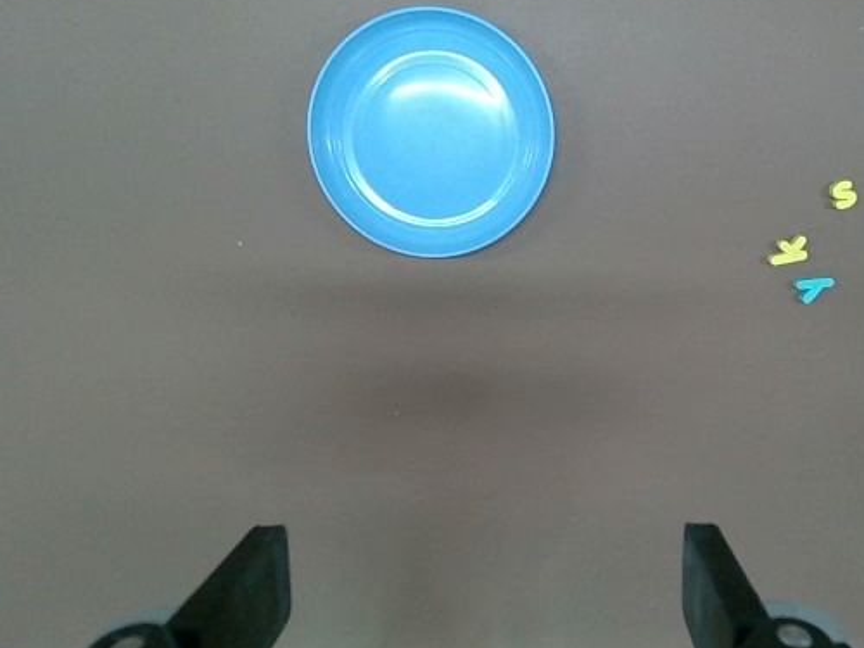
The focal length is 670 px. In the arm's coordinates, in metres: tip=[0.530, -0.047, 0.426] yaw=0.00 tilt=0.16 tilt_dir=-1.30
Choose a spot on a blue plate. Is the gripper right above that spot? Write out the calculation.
Blue plate: pixel (429, 133)
Spot straight below the gripper: (496, 241)
Gap right in the image ≈ -0.052 m
Gap up in the image ≈ 0.089 m
Image right, in the arm's axes = (cos(yaw), sin(yaw)) = (cos(0.00), sin(0.00)) = (1.000, 0.000)
Image up, in the arm's axes = (-sin(yaw), cos(yaw)) = (0.000, 1.000)
Move = gap right × image right + gap up × image up = -0.052 × (1.000, 0.000) + 0.089 × (0.000, 1.000) = (-0.052, 0.089) m
Goal = tip + move = (0.530, -0.047) + (-0.052, 0.089) = (0.478, 0.042) m
Length of the move = √((-0.052)² + 0.089²) = 0.103 m
Lined up (within 0.02 m)? 0.103 ≥ 0.02, so no
